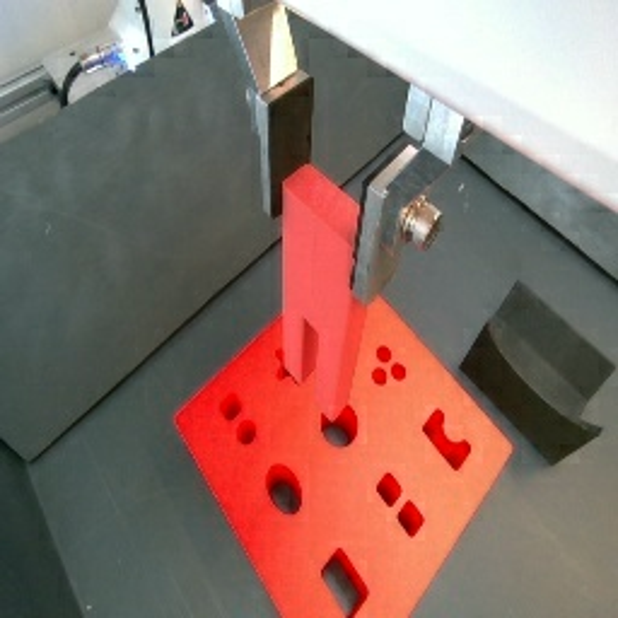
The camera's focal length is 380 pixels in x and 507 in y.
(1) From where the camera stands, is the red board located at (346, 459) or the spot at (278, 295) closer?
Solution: The red board located at (346, 459)
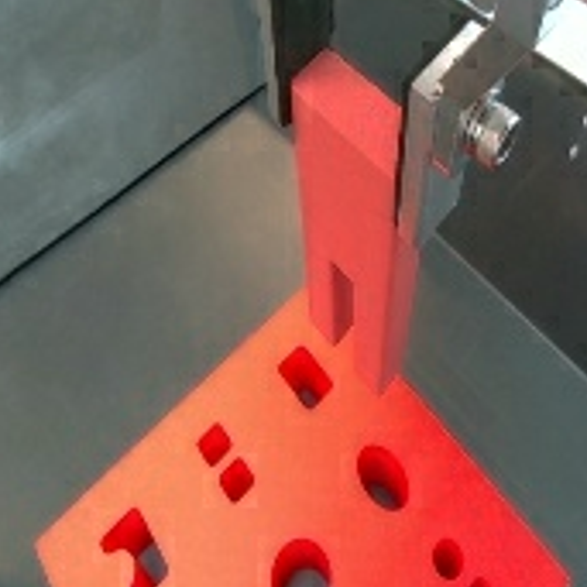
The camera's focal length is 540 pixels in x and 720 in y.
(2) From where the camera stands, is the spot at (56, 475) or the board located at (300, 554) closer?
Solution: The board located at (300, 554)
